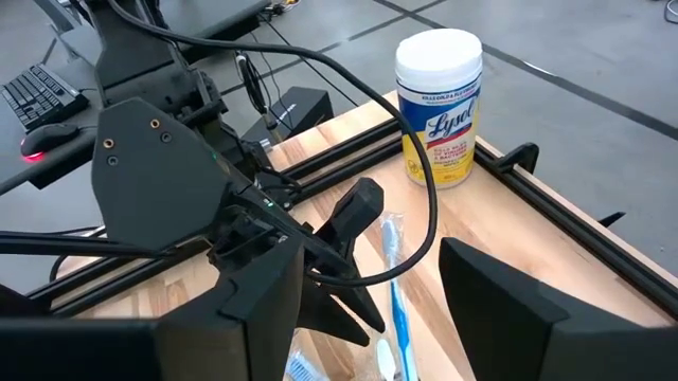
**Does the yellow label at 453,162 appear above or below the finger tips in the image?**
above

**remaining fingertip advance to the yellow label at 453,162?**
39.7 centimeters

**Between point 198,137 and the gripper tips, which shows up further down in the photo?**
the gripper tips

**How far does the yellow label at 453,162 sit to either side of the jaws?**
right by 15.9 centimeters

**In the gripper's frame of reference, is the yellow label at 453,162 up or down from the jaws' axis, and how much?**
down by 8.2 centimeters

